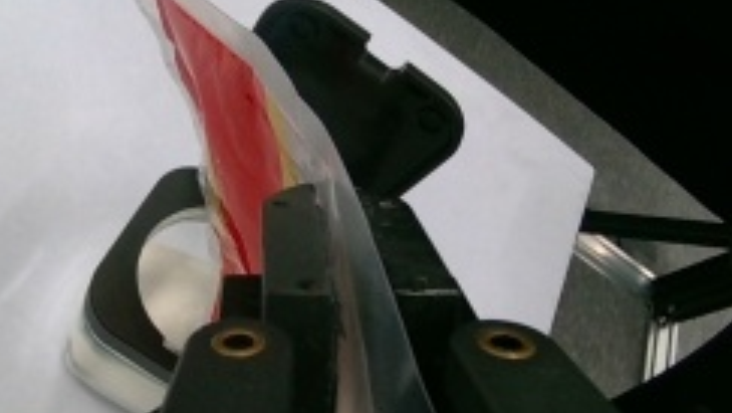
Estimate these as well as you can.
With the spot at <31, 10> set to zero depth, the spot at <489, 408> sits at -9.9 in.
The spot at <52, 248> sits 10.8 in from the camera.
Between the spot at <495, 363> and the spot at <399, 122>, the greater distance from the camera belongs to the spot at <399, 122>.
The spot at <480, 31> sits 54.4 in from the camera.
